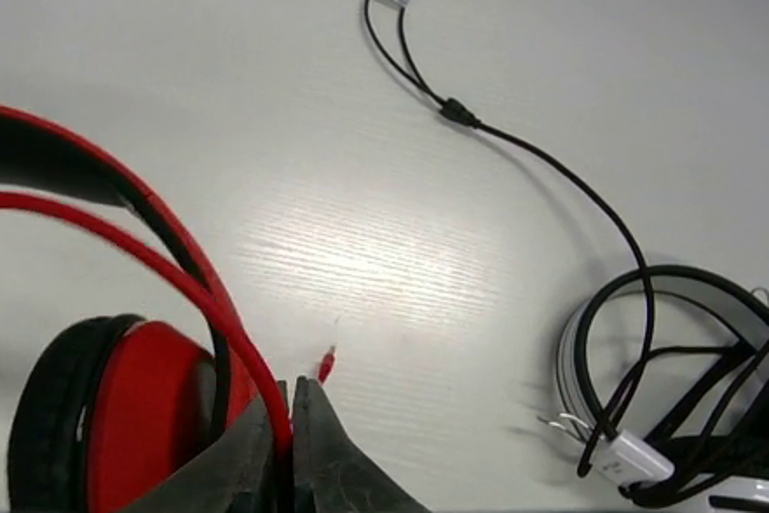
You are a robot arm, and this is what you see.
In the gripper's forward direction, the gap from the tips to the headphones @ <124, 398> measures 1.2cm.
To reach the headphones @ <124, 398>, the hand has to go left.
